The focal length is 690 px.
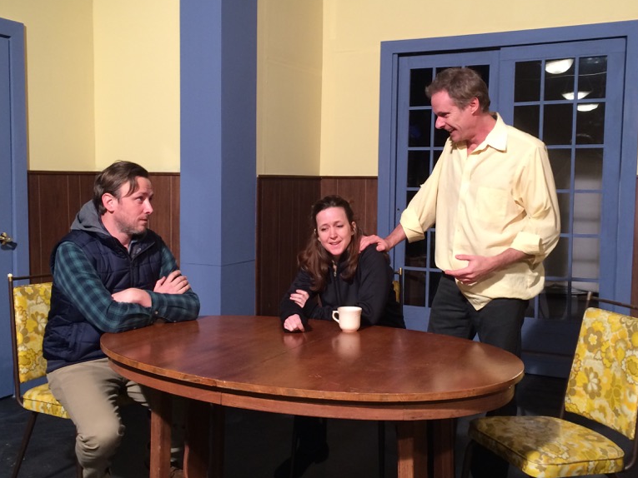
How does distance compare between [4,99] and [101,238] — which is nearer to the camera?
[101,238]

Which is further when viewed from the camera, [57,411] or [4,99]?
[4,99]

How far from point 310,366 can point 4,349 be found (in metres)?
2.78

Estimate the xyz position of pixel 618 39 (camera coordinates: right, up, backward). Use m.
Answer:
(1.93, 1.28, -4.47)

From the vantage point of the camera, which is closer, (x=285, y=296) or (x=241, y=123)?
(x=285, y=296)

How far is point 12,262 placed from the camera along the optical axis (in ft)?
13.4

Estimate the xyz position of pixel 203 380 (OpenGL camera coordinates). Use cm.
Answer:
(-31, -38, -185)

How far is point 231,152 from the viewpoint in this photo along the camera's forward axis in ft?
13.7

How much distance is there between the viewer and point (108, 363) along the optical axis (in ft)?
7.88

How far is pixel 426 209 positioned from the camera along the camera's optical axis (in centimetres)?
295

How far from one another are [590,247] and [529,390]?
3.55 ft

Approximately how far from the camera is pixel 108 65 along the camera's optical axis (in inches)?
184

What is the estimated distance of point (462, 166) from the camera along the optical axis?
8.95 feet

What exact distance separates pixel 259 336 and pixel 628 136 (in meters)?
3.17

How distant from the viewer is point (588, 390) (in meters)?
2.42

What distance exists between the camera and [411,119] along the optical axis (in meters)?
5.16

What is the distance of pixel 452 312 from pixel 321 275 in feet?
1.78

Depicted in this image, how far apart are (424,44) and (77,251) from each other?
129 inches

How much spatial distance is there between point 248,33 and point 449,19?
1.52 m

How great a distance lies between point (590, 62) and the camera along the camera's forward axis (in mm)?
4581

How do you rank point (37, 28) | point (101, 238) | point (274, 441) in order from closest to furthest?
point (101, 238) < point (274, 441) < point (37, 28)

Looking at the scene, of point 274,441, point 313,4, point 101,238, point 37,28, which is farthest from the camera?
point 313,4

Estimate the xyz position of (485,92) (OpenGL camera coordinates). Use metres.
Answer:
(0.63, 0.55, -2.61)
